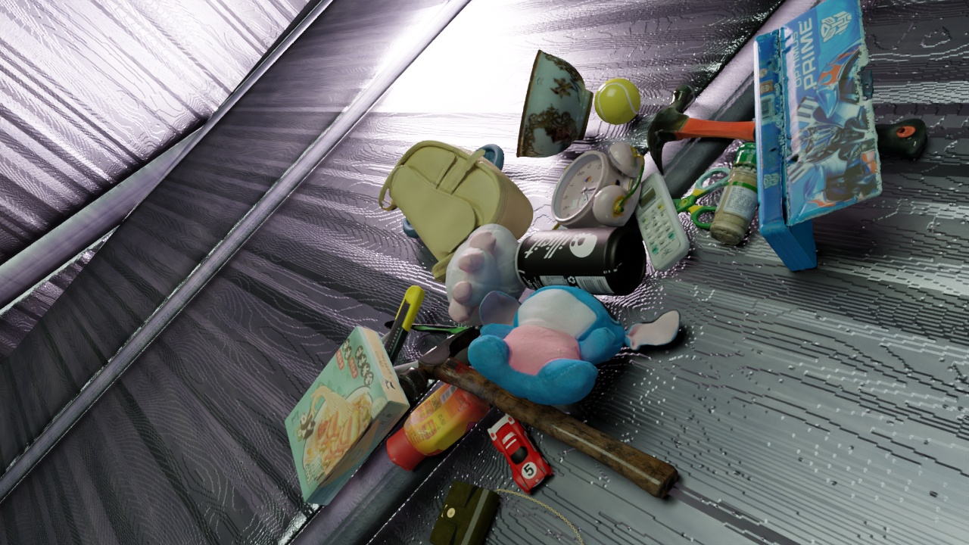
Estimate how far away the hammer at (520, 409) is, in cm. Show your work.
Opposite edges: (422, 355), (678, 474)
Actual size across the view ≈ 30.2 cm
Size in the image = sqrt((678 - 422)^2 + (474 - 355)^2) = 282 px
Focal length ≈ 690 px
Depth = focal length * actual size / size in the image = 690 * 30.2 / 282 = 73.9 cm
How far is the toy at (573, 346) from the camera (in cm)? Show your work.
Opposite edges: (468, 360), (679, 316)
Actual size across the view ≈ 22.8 cm
Size in the image = sqrt((679 - 468)^2 + (360 - 316)^2) = 216 px
Depth = focal length * actual size / size in the image = 690 * 22.8 / 216 = 72.8 cm
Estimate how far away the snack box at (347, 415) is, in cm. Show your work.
Opposite edges: (372, 330), (307, 502)
Actual size across the view ≈ 24.5 cm
Size in the image = sqrt((372 - 307)^2 + (502 - 330)^2) = 184 px
Depth = focal length * actual size / size in the image = 690 * 24.5 / 184 = 91.9 cm
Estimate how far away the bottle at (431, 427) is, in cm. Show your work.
Opposite edges: (469, 392), (398, 466)
Actual size across the view ≈ 12.4 cm
Size in the image = sqrt((469 - 398)^2 + (466 - 392)^2) = 103 px
Depth = focal length * actual size / size in the image = 690 * 12.4 / 103 = 83.1 cm
